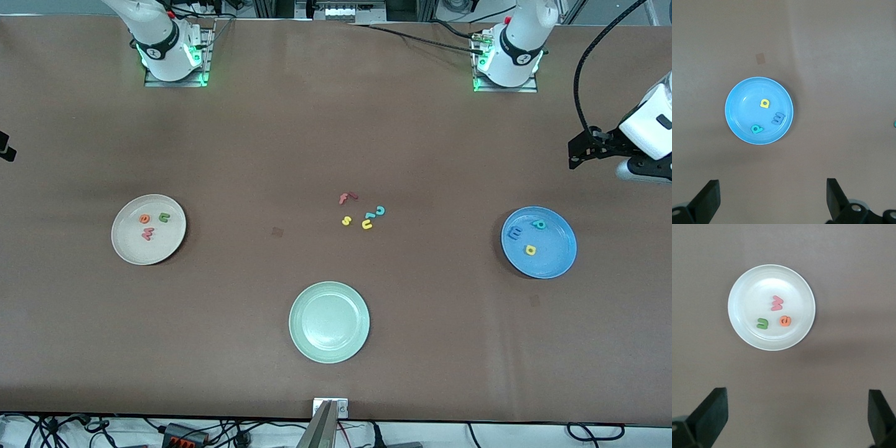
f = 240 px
[request] From the tips of the fingers, how far is it to the beige plate at (747,297)? Reply in plain English.
[reply] My estimate: 431 millimetres.
